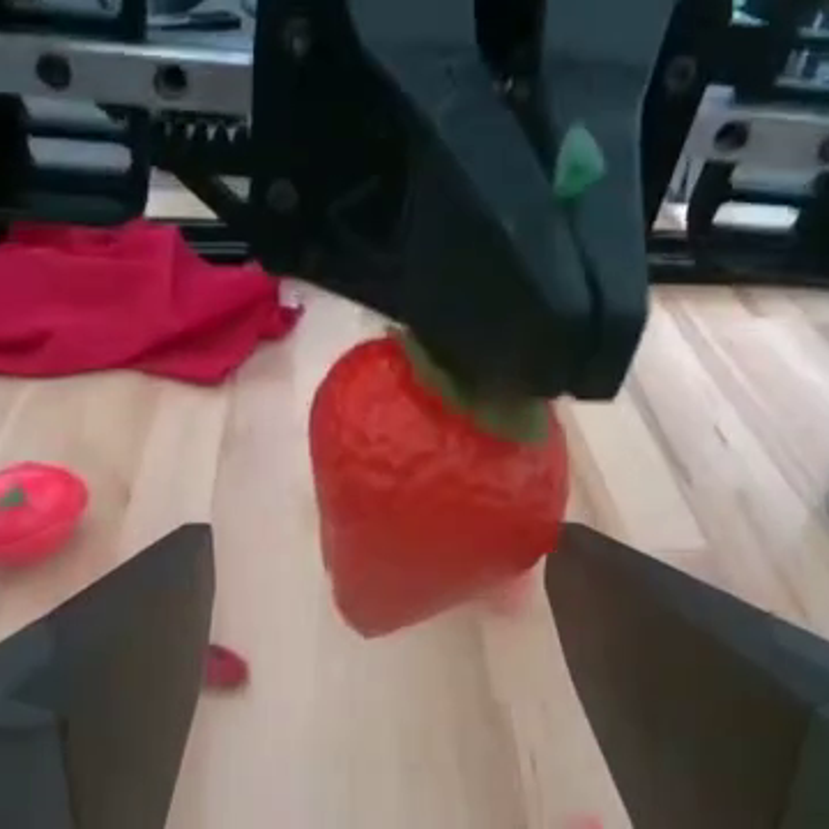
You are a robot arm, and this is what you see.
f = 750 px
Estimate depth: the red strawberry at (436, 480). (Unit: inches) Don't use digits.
Four inches
